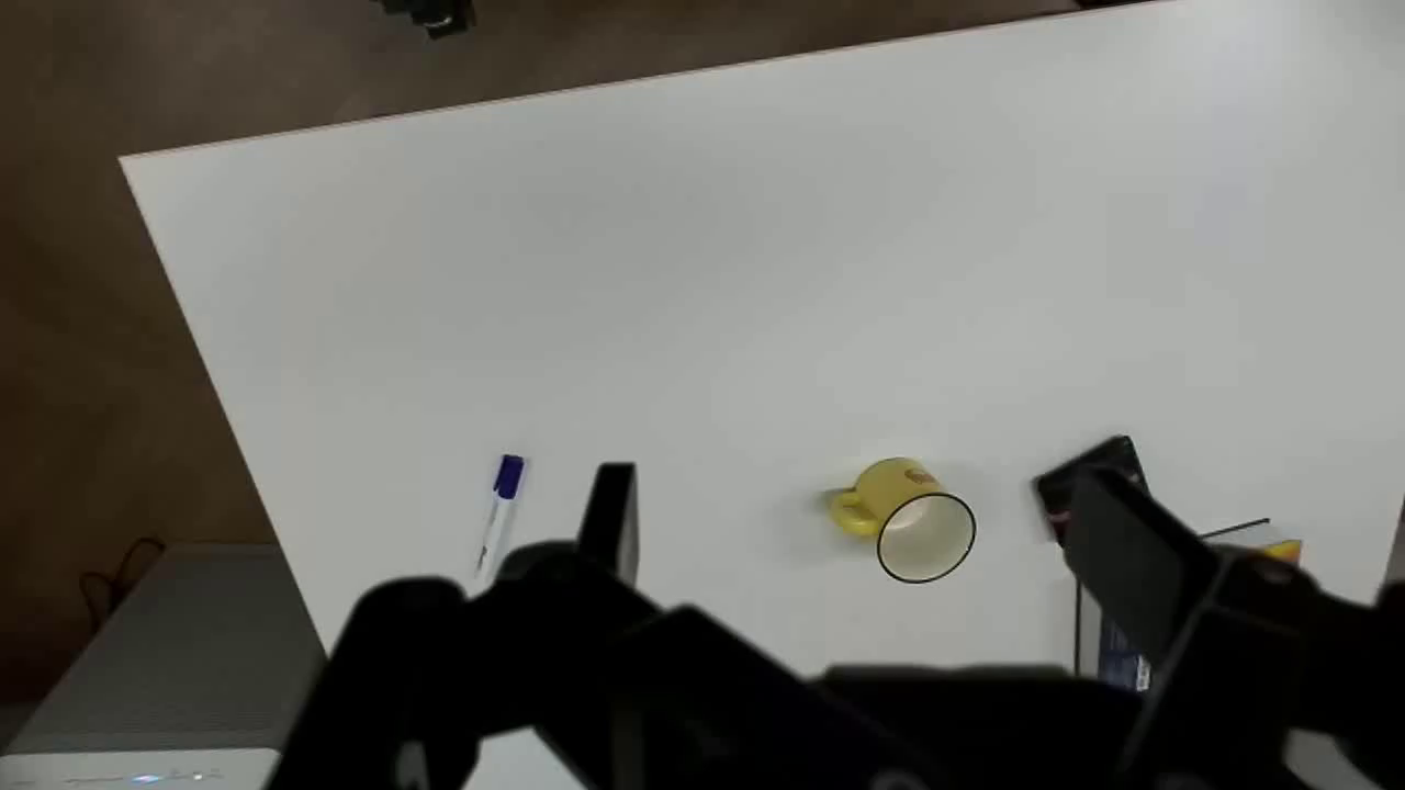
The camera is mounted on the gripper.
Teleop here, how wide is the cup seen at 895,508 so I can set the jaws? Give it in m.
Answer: roughly 0.122 meters
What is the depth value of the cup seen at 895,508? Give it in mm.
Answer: 728 millimeters or so.
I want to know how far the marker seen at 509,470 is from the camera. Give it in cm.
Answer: Somewhere near 71.8 centimeters.
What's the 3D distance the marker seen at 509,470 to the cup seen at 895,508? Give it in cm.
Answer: ~34.8 centimeters
